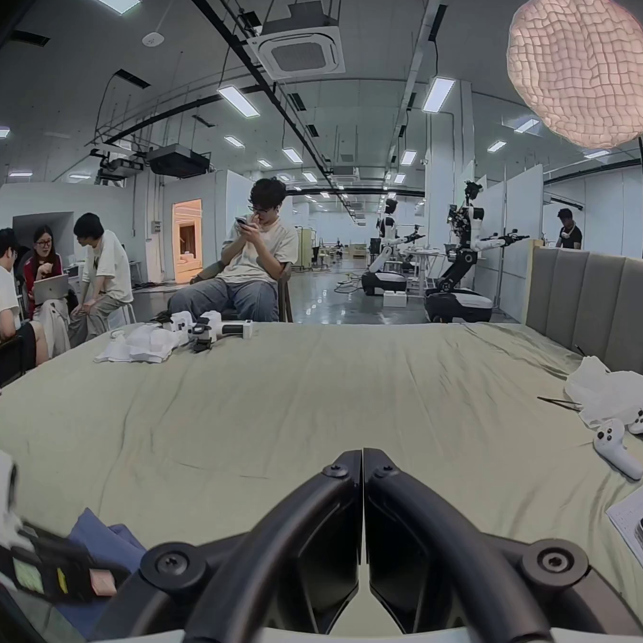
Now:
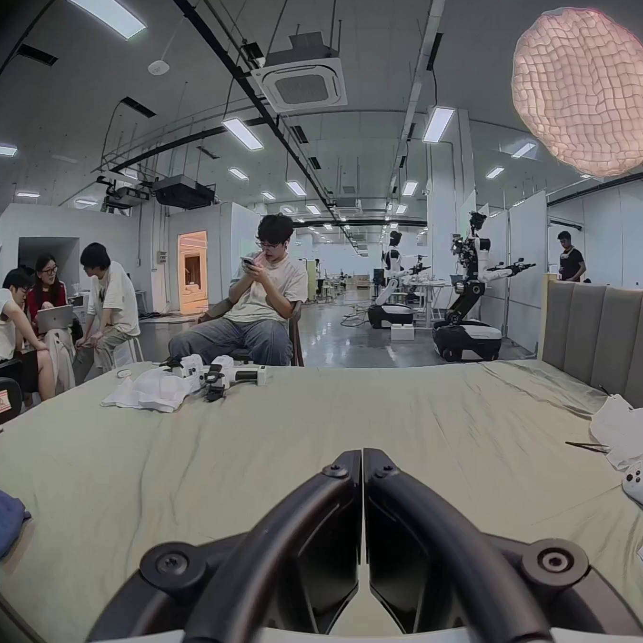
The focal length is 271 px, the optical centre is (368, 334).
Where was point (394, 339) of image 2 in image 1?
[386, 306]
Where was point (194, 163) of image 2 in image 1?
[189, 132]
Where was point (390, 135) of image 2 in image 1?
[390, 103]
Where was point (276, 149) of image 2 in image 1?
[272, 117]
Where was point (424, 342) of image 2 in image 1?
[415, 309]
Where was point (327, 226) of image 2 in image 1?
[324, 194]
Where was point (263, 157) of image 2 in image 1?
[259, 124]
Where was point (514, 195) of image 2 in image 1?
[515, 169]
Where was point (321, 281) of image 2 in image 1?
[317, 249]
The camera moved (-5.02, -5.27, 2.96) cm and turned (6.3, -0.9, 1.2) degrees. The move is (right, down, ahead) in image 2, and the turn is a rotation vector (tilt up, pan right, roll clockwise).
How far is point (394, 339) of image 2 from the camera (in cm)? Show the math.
Same point in image 1: (386, 306)
Lens distortion: small
With the camera's turn undone = (386, 306) rotated by (-6.3, 0.9, -1.2) degrees = (390, 335)
Disparity in x = 390 - 394 = -4 px, too small to triangulate
Depth ≈ 357.8 cm
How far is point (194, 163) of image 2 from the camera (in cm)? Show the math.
Same point in image 1: (189, 132)
Lens distortion: too large to triangulate
Depth ≈ 518.3 cm
